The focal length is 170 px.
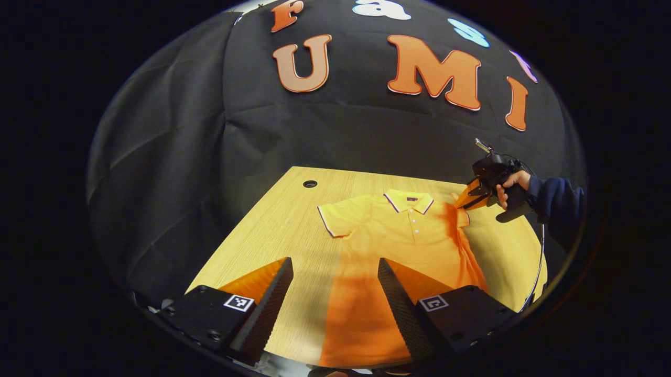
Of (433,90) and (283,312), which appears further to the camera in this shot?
(433,90)

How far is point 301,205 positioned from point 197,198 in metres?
0.525

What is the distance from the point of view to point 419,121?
515 mm

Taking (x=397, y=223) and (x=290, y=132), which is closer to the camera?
(x=397, y=223)

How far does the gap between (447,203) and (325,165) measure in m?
0.544

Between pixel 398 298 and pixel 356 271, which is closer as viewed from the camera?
pixel 398 298

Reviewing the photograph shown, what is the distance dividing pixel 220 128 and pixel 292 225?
64.3 centimetres

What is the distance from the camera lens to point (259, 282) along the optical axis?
0.314ft

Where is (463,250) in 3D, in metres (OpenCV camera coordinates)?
(0.346, 0.179, 0.328)

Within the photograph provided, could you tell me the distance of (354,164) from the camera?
0.726 m

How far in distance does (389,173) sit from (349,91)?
424 millimetres

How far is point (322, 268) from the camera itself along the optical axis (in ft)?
1.108

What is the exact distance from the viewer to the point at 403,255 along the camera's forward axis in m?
0.352

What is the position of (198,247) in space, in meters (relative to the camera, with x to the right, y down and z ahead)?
(-0.691, 0.320, 0.592)

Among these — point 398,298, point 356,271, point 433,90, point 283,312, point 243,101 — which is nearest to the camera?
point 398,298

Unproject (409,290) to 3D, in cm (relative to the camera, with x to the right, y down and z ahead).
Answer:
(5.0, 7.6, 8.8)

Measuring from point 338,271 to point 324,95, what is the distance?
654 millimetres

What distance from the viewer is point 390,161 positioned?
67.3cm

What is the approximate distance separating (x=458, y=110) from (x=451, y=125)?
8.1 cm

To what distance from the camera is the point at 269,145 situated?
0.703m

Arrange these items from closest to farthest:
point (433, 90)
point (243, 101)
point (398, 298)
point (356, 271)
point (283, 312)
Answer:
point (398, 298) → point (283, 312) → point (356, 271) → point (433, 90) → point (243, 101)

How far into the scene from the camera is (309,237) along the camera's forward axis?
41.9cm

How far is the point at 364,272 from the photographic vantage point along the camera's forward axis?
0.322 metres
